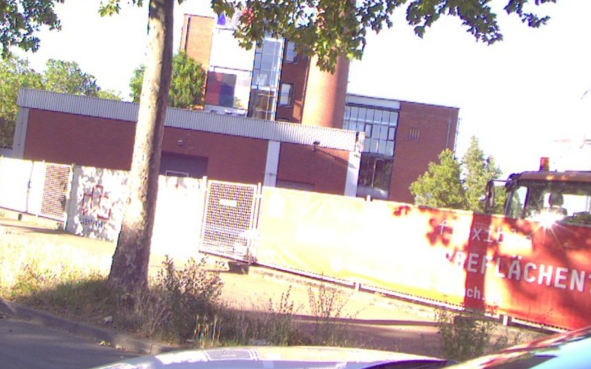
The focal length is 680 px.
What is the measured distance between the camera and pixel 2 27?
63.5ft

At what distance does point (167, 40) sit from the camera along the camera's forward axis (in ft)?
26.1

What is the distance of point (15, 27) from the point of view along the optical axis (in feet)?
62.1

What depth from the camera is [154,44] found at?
7928mm

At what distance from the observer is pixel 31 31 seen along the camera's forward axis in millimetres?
17410

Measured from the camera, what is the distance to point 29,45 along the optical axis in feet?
57.3
